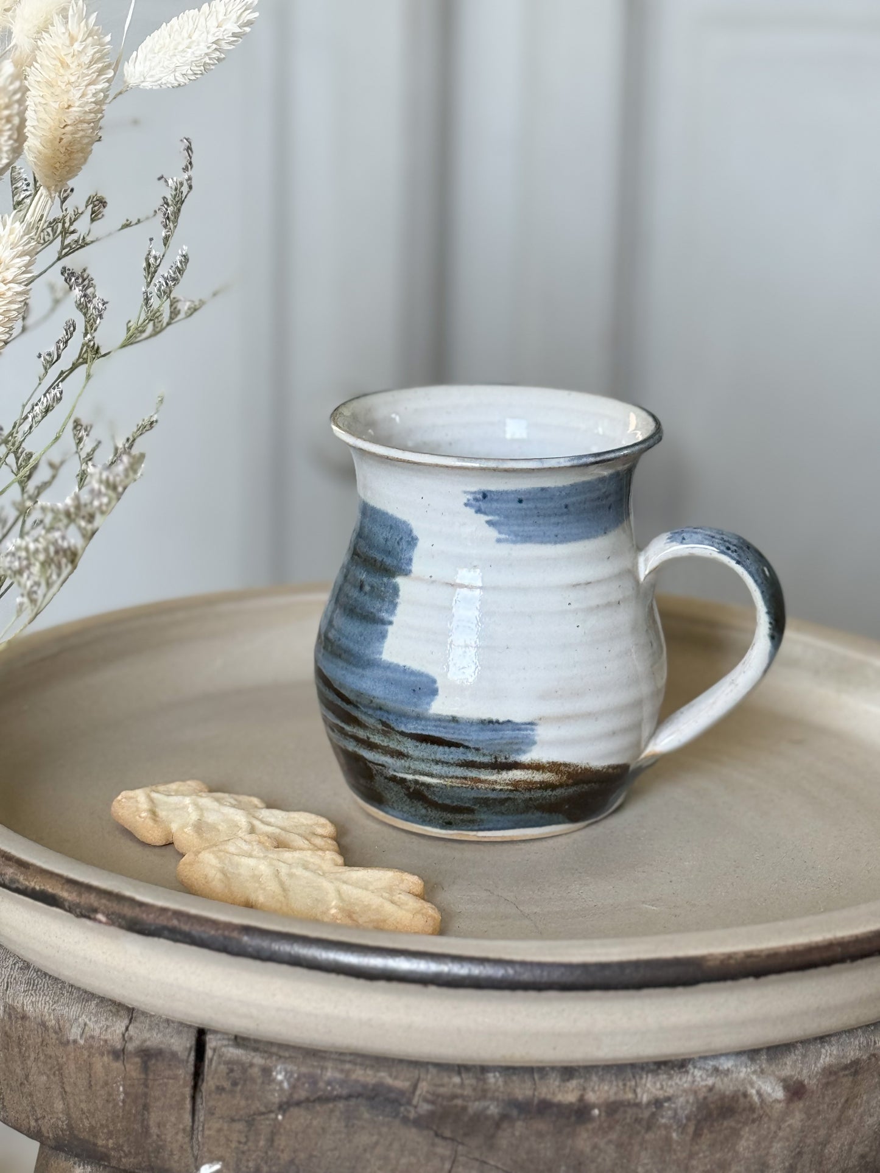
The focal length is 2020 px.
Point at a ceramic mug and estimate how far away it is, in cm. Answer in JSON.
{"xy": [510, 611], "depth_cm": 52.5}
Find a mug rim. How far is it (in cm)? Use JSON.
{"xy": [492, 460], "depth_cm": 51.0}
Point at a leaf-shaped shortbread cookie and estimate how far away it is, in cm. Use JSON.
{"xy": [306, 884], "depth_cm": 50.2}
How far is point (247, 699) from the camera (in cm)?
65.7
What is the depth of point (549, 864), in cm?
53.7
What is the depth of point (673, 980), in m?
0.446
